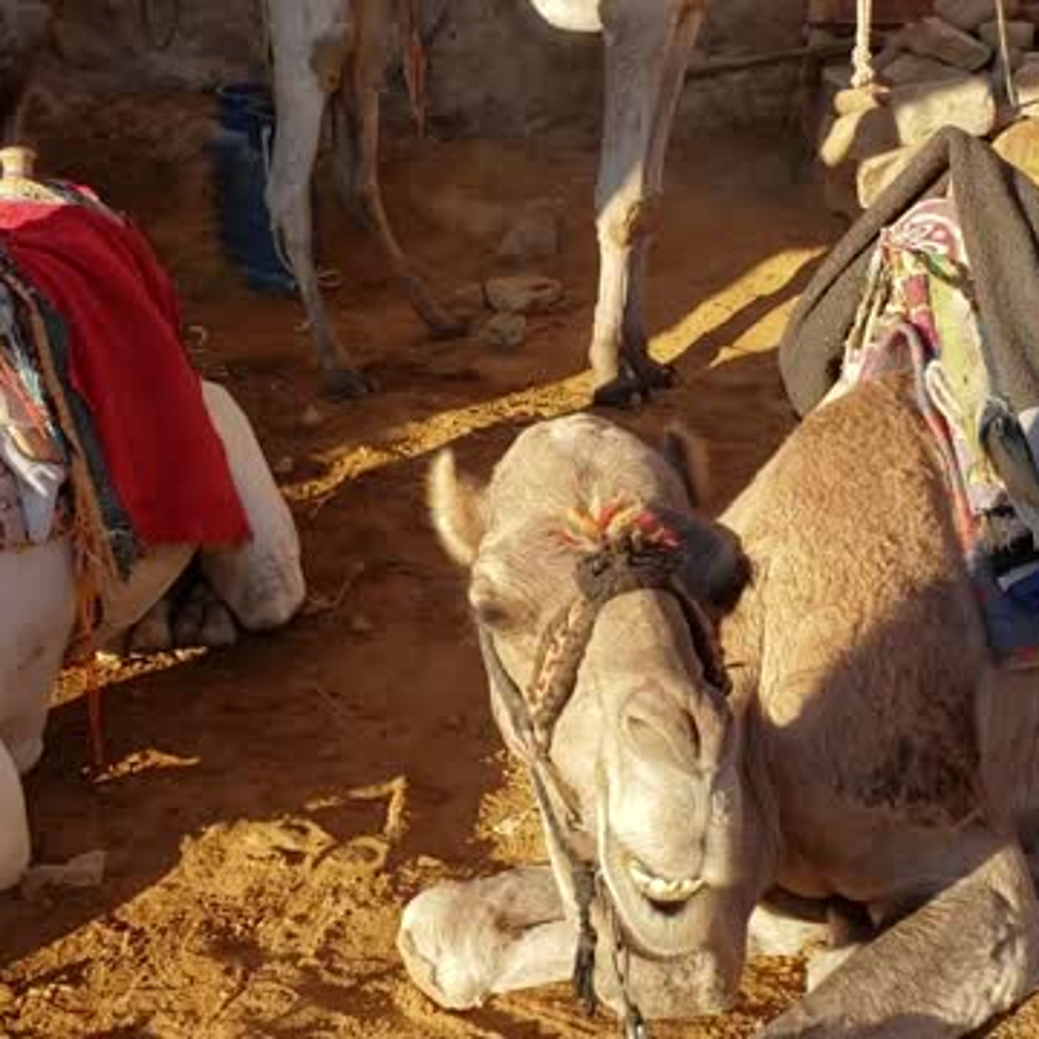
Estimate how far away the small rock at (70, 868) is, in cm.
419.1
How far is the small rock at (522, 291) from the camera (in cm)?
903.5
